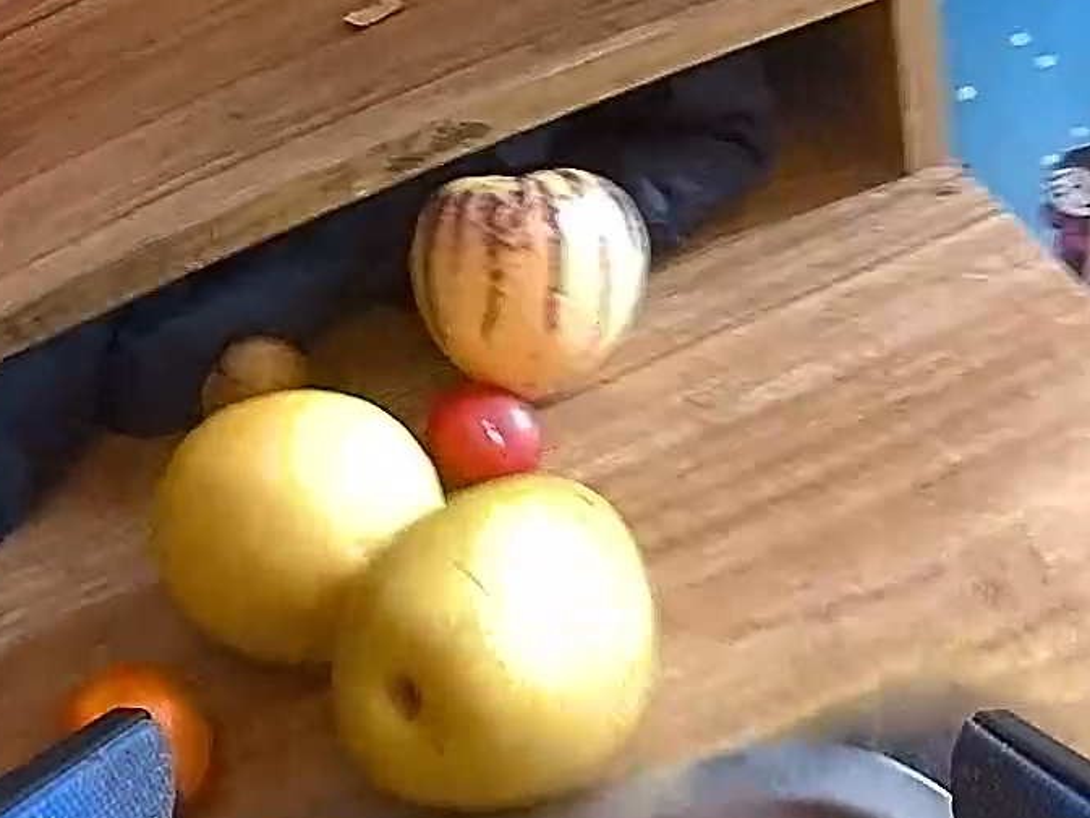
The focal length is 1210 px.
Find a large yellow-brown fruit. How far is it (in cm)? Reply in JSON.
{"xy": [525, 268], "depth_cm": 25.7}
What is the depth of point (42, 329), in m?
0.26
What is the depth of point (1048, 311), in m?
0.27
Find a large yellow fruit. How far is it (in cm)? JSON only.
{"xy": [282, 493], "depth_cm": 22.3}
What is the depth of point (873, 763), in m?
0.19
